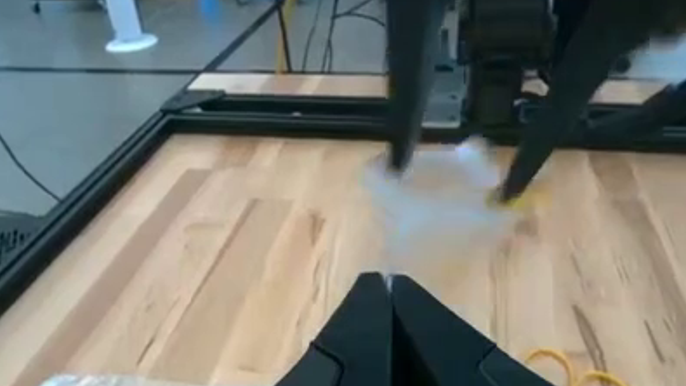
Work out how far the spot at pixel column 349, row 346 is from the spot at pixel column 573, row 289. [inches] about 14.9 inches
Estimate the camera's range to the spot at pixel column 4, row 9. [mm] about 4110 millimetres
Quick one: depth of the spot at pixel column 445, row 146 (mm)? about 591 millimetres
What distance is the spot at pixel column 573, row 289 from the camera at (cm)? about 40.8 centimetres
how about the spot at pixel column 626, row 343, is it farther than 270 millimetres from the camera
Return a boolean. true
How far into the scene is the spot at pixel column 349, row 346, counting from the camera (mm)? about 73 millimetres
